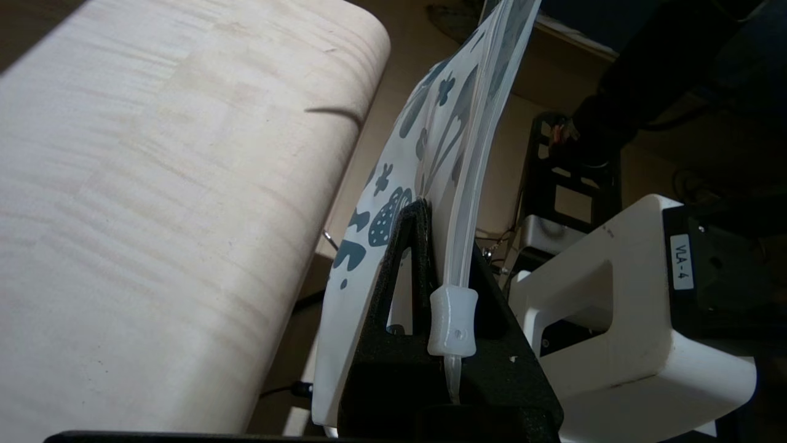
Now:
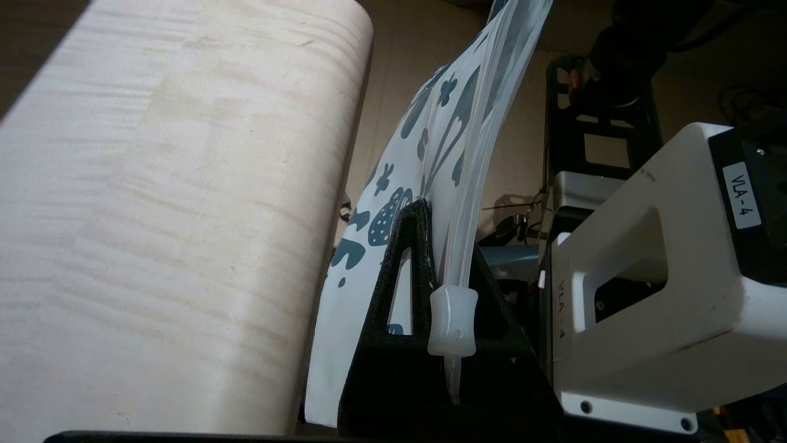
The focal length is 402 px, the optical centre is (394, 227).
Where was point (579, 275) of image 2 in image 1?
[532, 312]
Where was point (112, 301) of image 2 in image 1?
[107, 253]
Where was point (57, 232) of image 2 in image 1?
[62, 177]
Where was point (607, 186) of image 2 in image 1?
[570, 235]
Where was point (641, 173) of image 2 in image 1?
[603, 229]
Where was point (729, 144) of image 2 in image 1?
[678, 217]
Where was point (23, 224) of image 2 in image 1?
[28, 163]
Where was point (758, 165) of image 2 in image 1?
[698, 239]
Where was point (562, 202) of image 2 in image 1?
[527, 242]
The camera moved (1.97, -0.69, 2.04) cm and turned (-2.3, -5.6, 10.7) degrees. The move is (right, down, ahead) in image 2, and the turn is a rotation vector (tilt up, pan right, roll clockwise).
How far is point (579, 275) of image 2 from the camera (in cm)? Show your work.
Same point in image 1: (532, 312)
Lens distortion: small
Without the rotation = (532, 312) rotated by (2.3, 5.6, -10.7) degrees = (589, 267)
Shift in x = 589 − 579 = 10 px
Pixels from centre = 589 − 394 = 195 px
Depth = (focal length × move right − pixels from centre × move ahead) / shift = (402 × 1.97 − 195 × 2.04) / 10 = (791.94 − 397.8) / 10 = 394.14 / 10 = 39.4 cm
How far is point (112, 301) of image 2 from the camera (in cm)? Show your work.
Same point in image 1: (107, 253)
Lens distortion: small
Without the rotation = (107, 253) rotated by (2.3, 5.6, -10.7) degrees = (171, 282)
Shift in x = 171 − 112 = 59 px
Pixels from centre = 171 − 394 = -223 px
Depth = (focal length × move right − pixels from centre × move ahead) / shift = (402 × 1.97 − (-223) × 2.04) / 59 = (791.94 − (-454.92)) / 59 = 1246.86 / 59 = 21.1 cm
